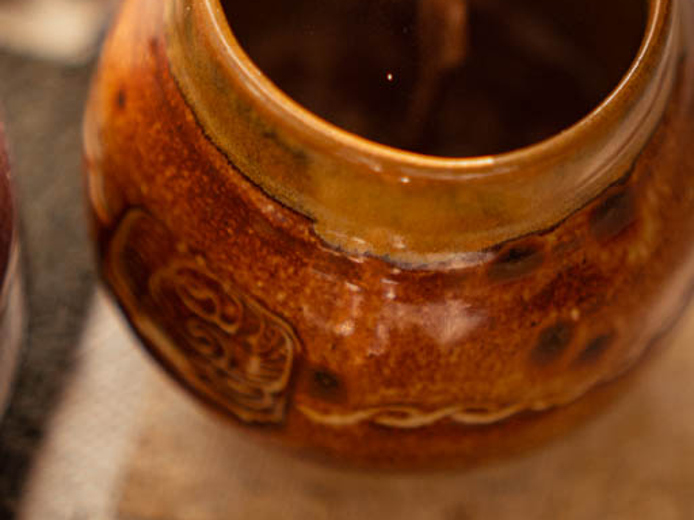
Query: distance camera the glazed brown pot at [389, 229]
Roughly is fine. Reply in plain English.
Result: From where the picture was taken, the glazed brown pot at [389, 229] is about 12 inches away.
